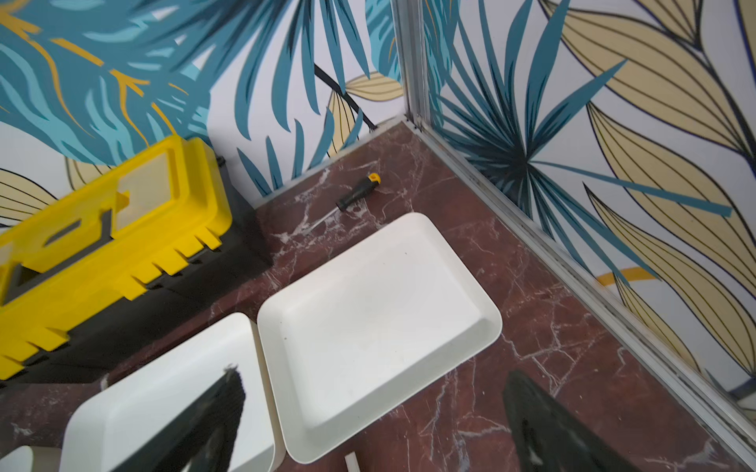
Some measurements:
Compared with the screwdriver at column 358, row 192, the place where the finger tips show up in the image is lower.
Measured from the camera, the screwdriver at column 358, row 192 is 46 centimeters away.
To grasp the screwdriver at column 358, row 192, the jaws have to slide left.
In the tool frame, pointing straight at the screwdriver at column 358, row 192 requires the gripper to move down.
